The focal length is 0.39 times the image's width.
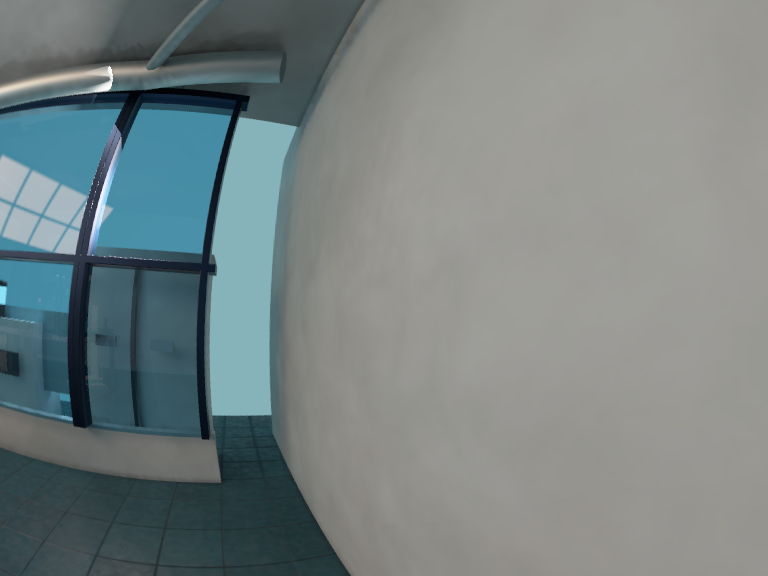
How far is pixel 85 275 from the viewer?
1.179 m

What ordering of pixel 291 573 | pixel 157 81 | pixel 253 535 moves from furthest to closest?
pixel 157 81 → pixel 253 535 → pixel 291 573

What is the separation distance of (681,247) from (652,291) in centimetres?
5.4

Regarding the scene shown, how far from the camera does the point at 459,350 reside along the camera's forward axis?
0.473 metres

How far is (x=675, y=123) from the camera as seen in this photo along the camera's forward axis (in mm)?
172

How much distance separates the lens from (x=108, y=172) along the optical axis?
50.38 inches

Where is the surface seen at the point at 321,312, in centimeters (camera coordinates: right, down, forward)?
(-24.8, 9.7, 117.6)

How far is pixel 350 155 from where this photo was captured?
101.7 cm

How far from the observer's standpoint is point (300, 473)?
4.930 ft

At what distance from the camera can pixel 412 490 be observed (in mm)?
544

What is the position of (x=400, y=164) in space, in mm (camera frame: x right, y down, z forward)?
(40, -298, 686)

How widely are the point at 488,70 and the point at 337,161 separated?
836 millimetres

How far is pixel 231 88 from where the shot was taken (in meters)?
1.736

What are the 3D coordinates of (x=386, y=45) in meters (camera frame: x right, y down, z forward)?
(0.009, -0.852, 0.822)

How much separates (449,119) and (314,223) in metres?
0.985

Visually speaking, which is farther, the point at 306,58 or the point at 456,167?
the point at 306,58

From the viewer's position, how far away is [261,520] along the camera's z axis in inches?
45.10

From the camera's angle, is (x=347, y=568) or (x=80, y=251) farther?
(x=80, y=251)

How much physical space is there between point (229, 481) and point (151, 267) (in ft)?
4.690

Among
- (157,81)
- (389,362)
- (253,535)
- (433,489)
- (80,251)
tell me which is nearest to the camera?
(433,489)

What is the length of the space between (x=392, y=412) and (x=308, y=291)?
2.883ft

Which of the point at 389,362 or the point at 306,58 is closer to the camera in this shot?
the point at 389,362

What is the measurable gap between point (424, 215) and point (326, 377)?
750mm
